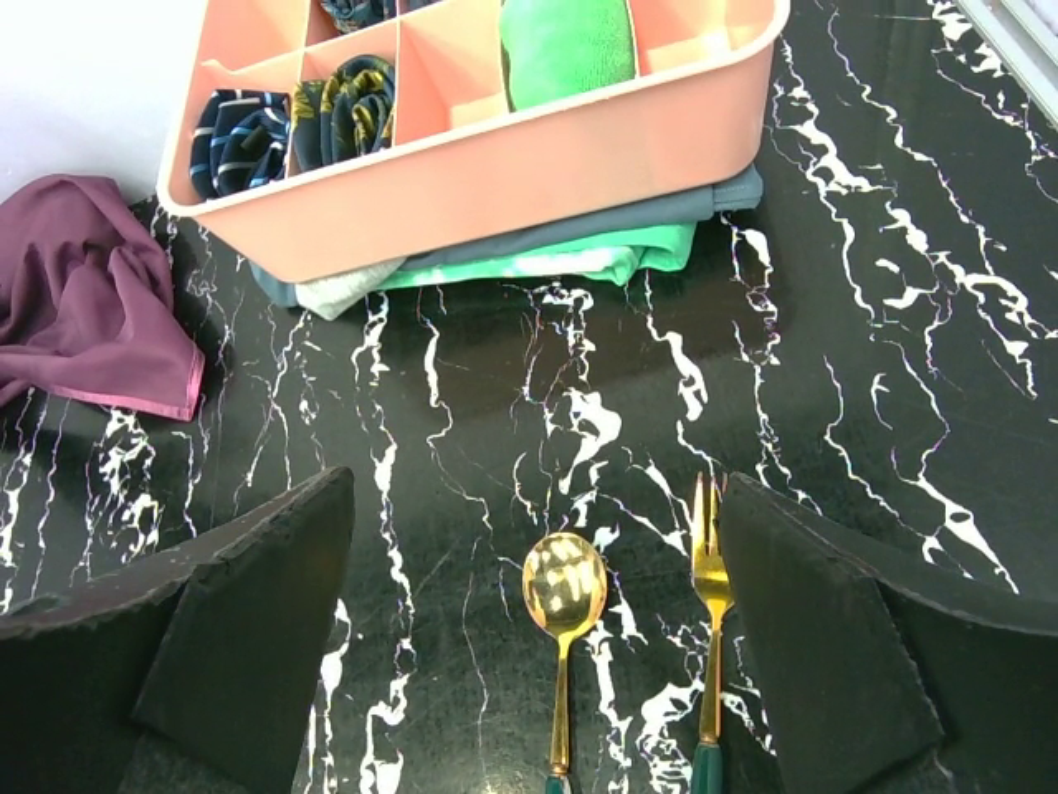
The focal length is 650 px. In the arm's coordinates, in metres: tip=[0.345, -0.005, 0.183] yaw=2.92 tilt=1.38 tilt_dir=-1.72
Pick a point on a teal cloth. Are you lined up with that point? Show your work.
Teal cloth: pixel (567, 48)
Going straight down, the gripper lands at: (667, 614)
Offset right in the image ≈ 0.002 m
Offset up in the image ≈ 0.223 m
Image right, in the arm's axes = (cos(yaw), sin(yaw)) = (cos(2.92), sin(2.92)) = (-0.976, 0.220)
Image up, in the arm's axes = (-sin(yaw), cos(yaw)) = (-0.220, -0.976)
Move = offset right × image right + offset up × image up = 0.002 × (-0.976, 0.220) + 0.223 × (-0.220, -0.976) = (-0.051, -0.217) m
Goal = tip + move = (0.345, -0.005) + (-0.051, -0.217) = (0.294, -0.222) m
Distance to move = √((-0.051)² + (-0.217)²) = 0.223 m
Lined up (within 0.02 m)? 0.223 ≥ 0.02, so no
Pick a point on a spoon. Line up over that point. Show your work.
Spoon: pixel (564, 574)
Going straight down, the gripper lands at: (667, 614)
Offset right in the image ≈ -0.038 m
Offset up in the image ≈ 0.015 m
Image right, in the arm's axes = (cos(yaw), sin(yaw)) = (cos(2.92), sin(2.92)) = (-0.976, 0.220)
Image up, in the arm's axes = (-sin(yaw), cos(yaw)) = (-0.220, -0.976)
Move = offset right × image right + offset up × image up = -0.038 × (-0.976, 0.220) + 0.015 × (-0.220, -0.976) = (0.034, -0.023) m
Goal = tip + move = (0.345, -0.005) + (0.034, -0.023) = (0.379, -0.028) m
Distance to move = √(0.034² + (-0.023)²) = 0.041 m
Lined up before the move (within 0.02 m)? 0.041 ≥ 0.02, so no
